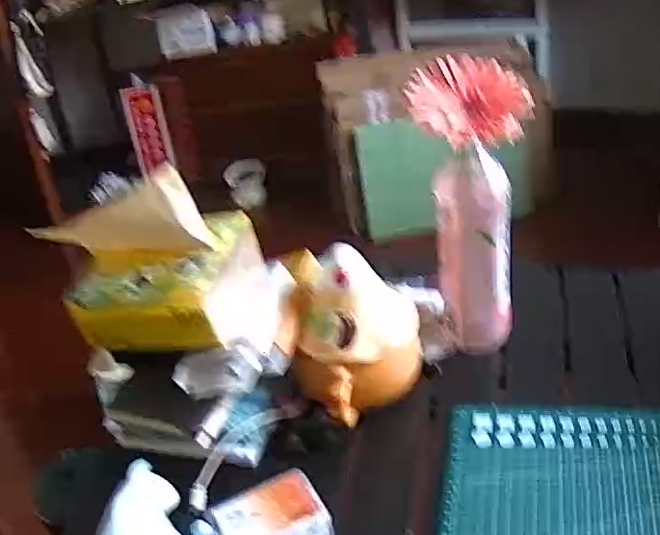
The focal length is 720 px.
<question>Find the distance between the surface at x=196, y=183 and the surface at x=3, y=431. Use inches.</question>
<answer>Close to 43.2 inches.</answer>
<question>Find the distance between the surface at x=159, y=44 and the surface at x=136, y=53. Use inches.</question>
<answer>Close to 9.5 inches.</answer>
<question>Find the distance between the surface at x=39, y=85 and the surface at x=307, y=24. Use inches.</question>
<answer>Close to 33.8 inches.</answer>
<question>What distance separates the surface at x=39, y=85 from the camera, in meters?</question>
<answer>Roughly 2.118 meters from the viewpoint.</answer>
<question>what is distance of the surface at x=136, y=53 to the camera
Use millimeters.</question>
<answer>Roughly 2337 millimeters.</answer>
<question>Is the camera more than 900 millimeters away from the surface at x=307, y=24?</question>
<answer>Yep</answer>
